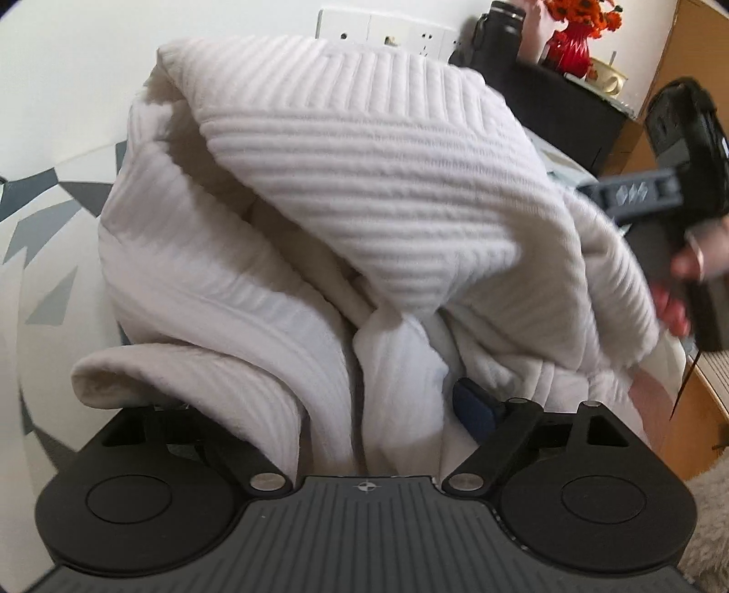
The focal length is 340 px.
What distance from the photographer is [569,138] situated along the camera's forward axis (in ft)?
1.757

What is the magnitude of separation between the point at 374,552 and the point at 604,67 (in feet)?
2.733

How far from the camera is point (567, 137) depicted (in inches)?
21.24

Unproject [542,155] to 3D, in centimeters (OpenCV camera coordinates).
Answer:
(30.1, -24.4, 48.4)

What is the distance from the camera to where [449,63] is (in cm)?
53.2

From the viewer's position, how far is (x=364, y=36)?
41.6cm

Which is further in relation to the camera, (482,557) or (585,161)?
(585,161)

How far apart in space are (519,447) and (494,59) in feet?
2.184

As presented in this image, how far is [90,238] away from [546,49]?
849 millimetres

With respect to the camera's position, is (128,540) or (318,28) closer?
(128,540)

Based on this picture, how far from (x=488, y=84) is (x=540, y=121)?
14.3 centimetres

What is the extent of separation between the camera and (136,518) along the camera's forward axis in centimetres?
4.1

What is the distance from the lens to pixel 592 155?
0.512m

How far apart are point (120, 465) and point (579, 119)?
0.760 m

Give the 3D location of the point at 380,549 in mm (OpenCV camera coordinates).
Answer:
(2, 39, 43)

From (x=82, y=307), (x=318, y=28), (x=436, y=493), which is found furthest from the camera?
(x=318, y=28)

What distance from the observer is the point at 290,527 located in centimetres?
4.7

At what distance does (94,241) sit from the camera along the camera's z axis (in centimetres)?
20.5

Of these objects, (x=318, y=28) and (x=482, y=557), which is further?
(x=318, y=28)

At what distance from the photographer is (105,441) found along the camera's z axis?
63mm

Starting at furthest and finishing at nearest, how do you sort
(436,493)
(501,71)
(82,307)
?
(501,71)
(82,307)
(436,493)

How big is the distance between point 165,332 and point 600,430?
0.121 m

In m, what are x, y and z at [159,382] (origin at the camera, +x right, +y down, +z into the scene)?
(-0.049, 0.020, 0.069)
